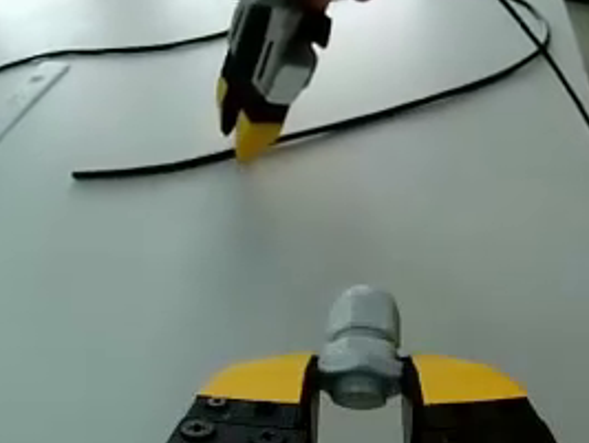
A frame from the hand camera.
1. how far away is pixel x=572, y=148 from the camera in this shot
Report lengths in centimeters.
Looks like 31.6 centimeters.
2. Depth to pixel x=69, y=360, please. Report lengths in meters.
Maybe 0.264 meters.
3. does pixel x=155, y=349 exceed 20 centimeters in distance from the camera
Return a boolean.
True
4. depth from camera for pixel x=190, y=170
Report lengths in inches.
That's 14.1 inches.
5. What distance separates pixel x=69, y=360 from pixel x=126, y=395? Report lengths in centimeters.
Just about 4.9 centimeters.
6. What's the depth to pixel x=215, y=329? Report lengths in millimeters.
Estimated at 270 millimeters.
